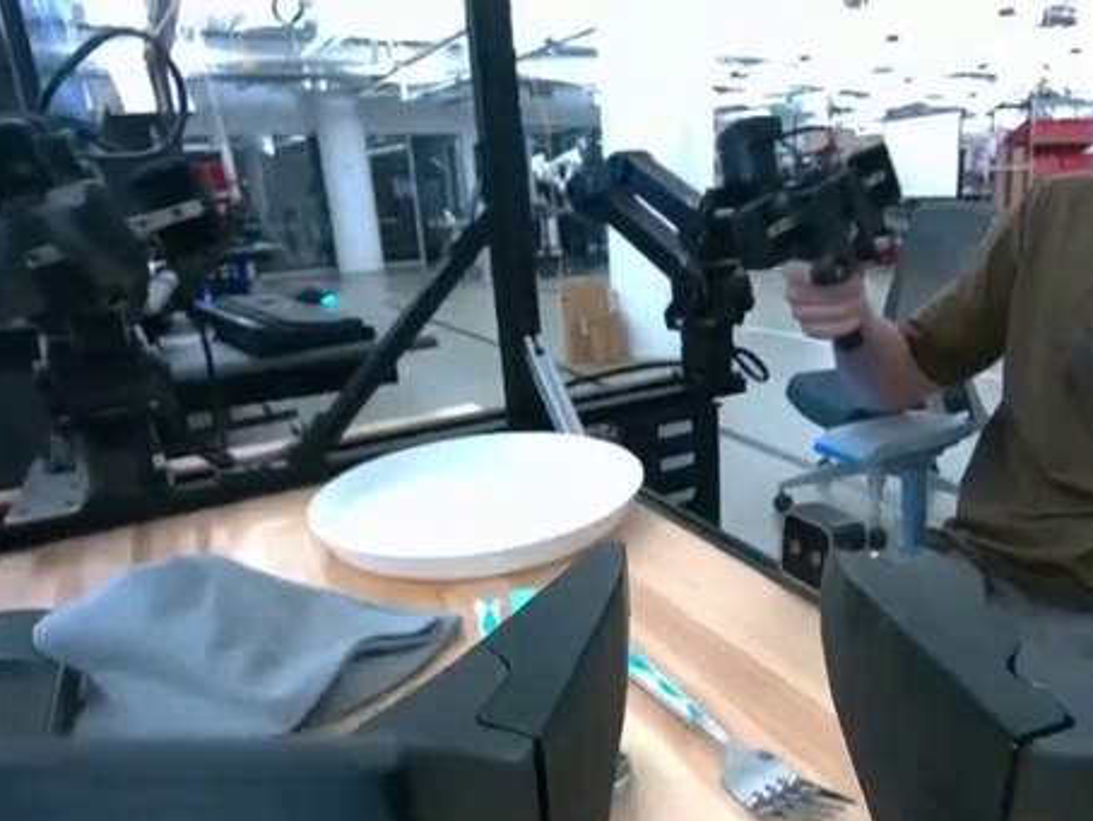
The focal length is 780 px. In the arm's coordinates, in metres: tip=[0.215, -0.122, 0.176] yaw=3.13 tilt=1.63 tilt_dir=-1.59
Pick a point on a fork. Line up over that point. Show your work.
Fork: pixel (769, 786)
Going straight down, the gripper lands: below the picture
Error right in the picture ≈ 0.030 m
Error up in the picture ≈ 0.173 m
Picture right, in the arm's axes = (cos(yaw), sin(yaw)) = (cos(3.13), sin(3.13)) = (-1.000, 0.012)
Picture up, in the arm's axes = (-sin(yaw), cos(yaw)) = (-0.012, -1.000)
Move = error right × picture right + error up × picture up = 0.030 × (-1.000, 0.012) + 0.173 × (-0.012, -1.000) = (-0.032, -0.173) m
New position = tip + move = (0.215, -0.122) + (-0.032, -0.173) = (0.183, -0.295) m
Distance to move = √((-0.032)² + (-0.173)²) = 0.176 m
Already lined up (within 0.02 m)? 0.176 ≥ 0.02, so no
